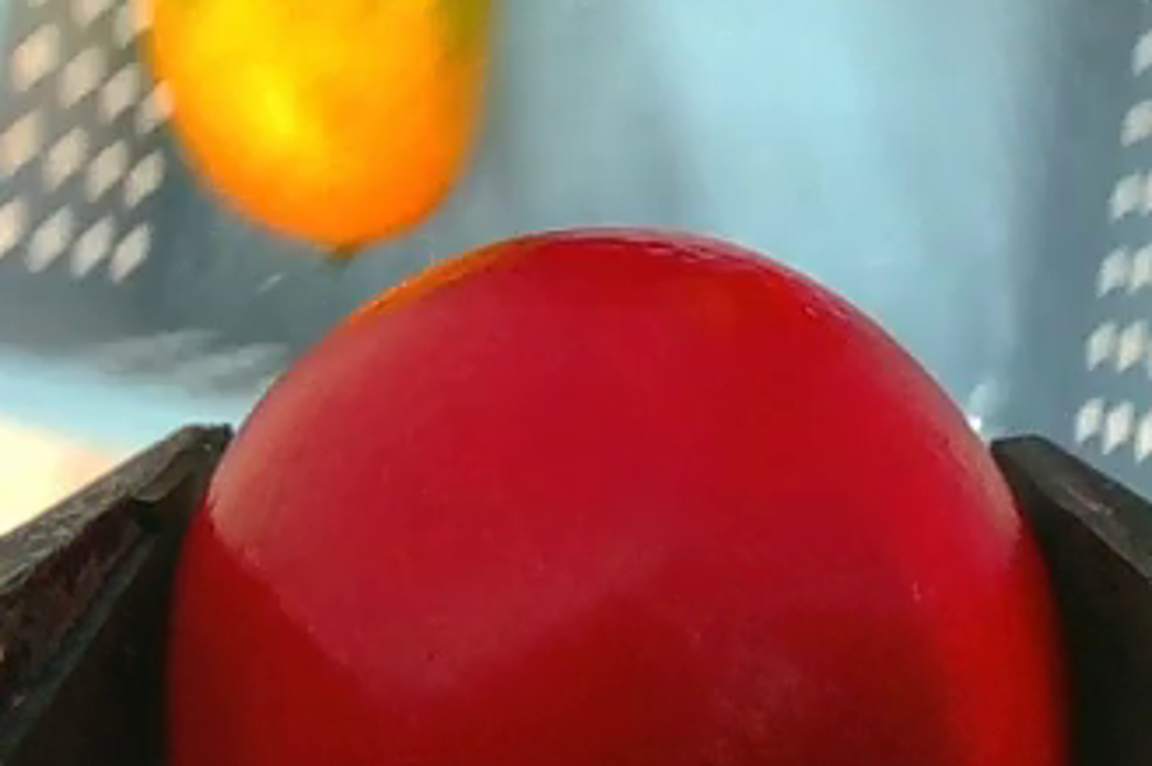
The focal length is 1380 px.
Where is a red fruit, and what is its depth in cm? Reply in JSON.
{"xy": [614, 662], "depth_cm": 8.8}
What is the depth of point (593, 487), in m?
0.093
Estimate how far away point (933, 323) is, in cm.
29.0
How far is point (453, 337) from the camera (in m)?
0.103
